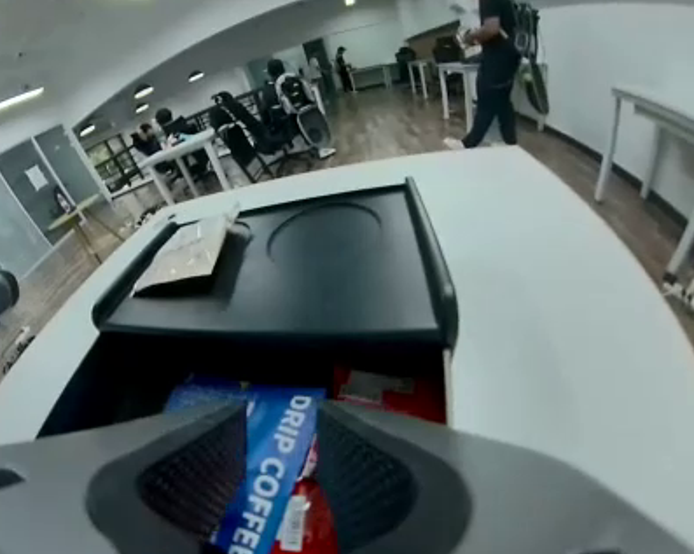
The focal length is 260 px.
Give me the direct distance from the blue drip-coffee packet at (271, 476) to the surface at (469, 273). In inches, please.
approx 8.2 in

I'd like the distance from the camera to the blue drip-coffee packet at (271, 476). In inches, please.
It's about 4.1 in away.

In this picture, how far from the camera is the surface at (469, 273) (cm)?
Depth: 22.8 cm.

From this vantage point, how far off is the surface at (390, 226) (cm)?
Approximately 17.1 cm.

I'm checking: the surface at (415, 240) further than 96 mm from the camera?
yep

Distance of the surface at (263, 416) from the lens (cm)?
The depth is 12.7 cm.

